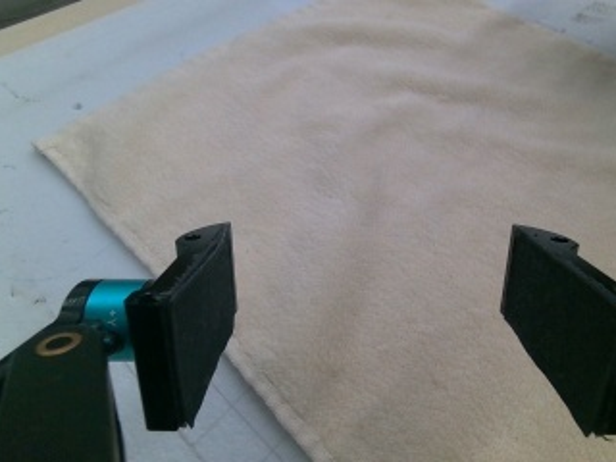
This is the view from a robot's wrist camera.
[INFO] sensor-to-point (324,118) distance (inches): 10.7
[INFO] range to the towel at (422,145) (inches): 10.0
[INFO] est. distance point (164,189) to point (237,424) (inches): 5.2
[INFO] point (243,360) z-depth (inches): 7.1
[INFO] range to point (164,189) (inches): 9.3
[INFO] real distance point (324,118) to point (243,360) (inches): 6.4
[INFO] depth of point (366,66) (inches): 12.0
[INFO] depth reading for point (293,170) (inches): 9.6
